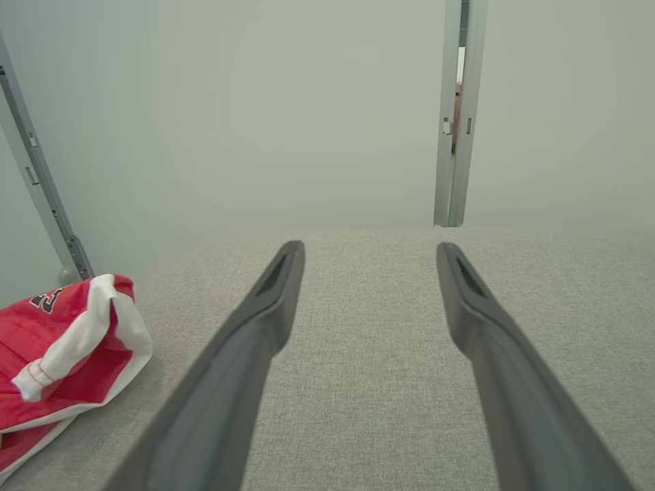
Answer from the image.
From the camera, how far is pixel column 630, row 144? Approx. 68.0 centimeters.
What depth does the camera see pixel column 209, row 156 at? Approx. 83.2 centimeters.
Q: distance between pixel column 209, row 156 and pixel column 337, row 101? Approx. 34.1 centimeters.
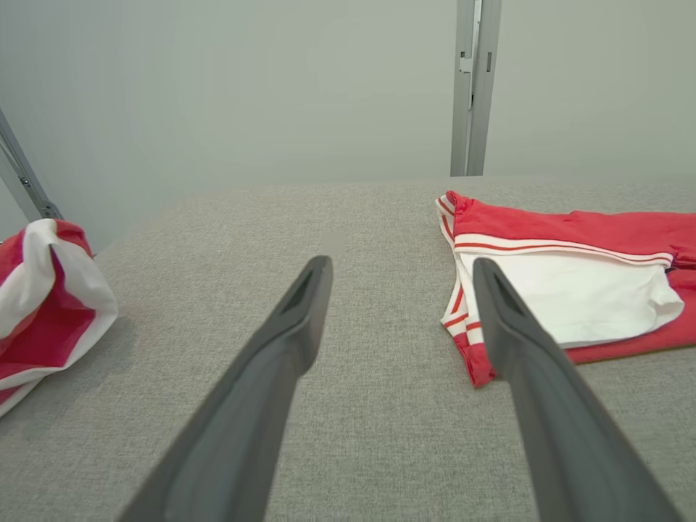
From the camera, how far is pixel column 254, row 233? Approx. 39.8 centimeters.
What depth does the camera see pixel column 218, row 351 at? Approx. 26.7 centimeters.
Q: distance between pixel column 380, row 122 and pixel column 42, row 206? Approx. 87.4 centimeters.
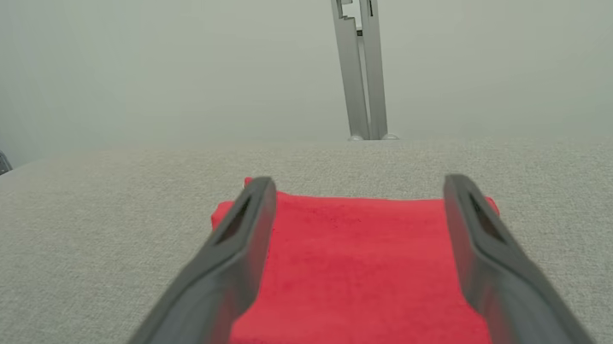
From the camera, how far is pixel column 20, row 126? Approx. 114.2 centimeters.
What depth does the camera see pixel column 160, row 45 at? Approx. 89.1 centimeters.
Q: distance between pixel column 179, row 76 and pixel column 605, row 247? Approx. 83.5 centimeters.
